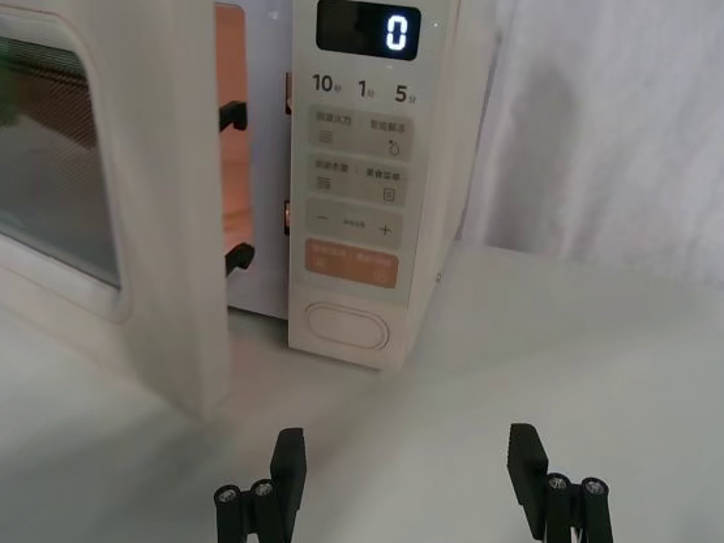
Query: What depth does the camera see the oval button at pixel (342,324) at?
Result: 34 cm
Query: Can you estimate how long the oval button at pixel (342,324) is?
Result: 6 cm
